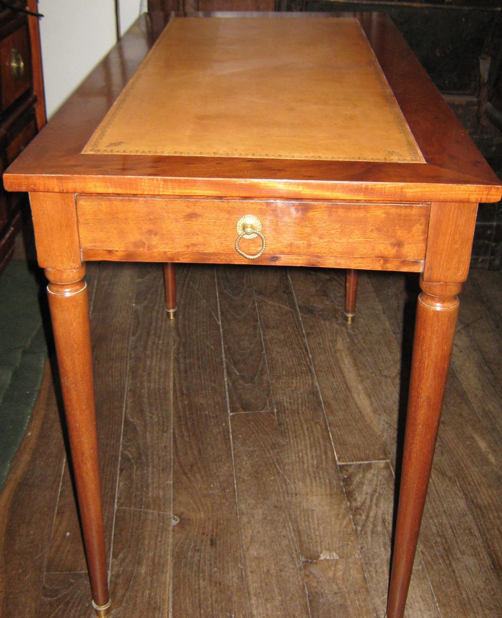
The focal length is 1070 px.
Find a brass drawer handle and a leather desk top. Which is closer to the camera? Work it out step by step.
Brass drawer handle: pixel (248, 233), depth ≈ 150.0 cm
Leather desk top: pixel (259, 93), depth ≈ 175.0 cm
Compare the depths: 150.0 < 175.0
Answer: brass drawer handle
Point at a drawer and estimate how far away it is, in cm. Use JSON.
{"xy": [277, 232], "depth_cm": 150.0}
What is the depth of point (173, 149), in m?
1.54
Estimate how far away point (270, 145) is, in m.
1.55
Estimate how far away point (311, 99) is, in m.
1.73
